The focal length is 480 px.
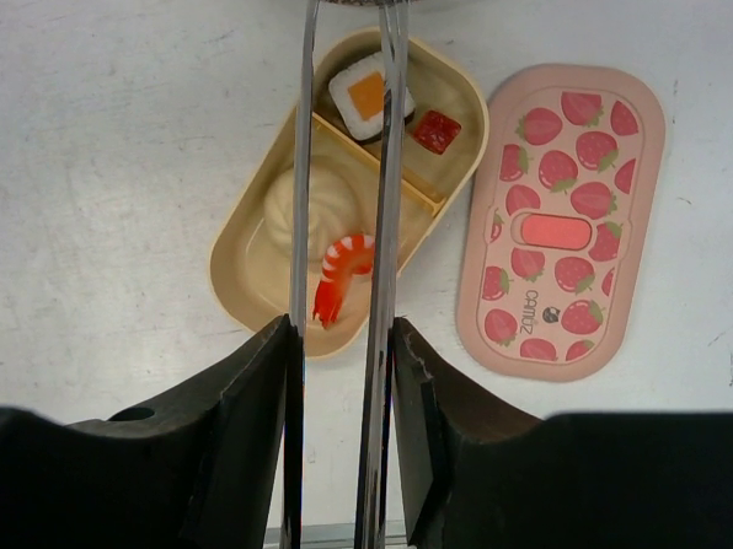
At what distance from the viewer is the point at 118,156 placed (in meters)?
0.324

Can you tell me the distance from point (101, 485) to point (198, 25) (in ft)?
1.058

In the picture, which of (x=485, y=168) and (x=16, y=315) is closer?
(x=485, y=168)

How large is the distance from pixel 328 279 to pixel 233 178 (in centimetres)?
9.8

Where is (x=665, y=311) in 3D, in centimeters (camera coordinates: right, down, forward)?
(18.6, 2.3, 29.8)

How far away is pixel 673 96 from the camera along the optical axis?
10.86 inches

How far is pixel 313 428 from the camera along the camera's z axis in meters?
0.343

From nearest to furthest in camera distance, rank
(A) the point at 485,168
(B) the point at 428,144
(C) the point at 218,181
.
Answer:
(B) the point at 428,144 → (A) the point at 485,168 → (C) the point at 218,181

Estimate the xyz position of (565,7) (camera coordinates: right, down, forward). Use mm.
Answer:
(114, -153, 275)

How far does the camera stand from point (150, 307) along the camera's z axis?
34.2cm

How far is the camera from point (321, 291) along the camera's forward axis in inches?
11.59

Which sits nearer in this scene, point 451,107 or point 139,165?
point 451,107

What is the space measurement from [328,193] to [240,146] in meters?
0.081

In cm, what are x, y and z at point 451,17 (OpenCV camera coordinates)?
(5.0, -15.2, 28.3)

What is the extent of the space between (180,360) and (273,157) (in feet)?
0.551

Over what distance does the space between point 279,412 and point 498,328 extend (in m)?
0.210

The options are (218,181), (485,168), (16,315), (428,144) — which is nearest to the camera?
(428,144)

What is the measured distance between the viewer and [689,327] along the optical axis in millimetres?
298

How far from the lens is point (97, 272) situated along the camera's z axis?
1.121 feet

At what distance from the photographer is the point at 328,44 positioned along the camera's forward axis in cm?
29.4

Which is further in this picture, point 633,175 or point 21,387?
point 21,387

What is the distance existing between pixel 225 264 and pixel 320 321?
0.232 feet

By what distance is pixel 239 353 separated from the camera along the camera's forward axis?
0.364 ft
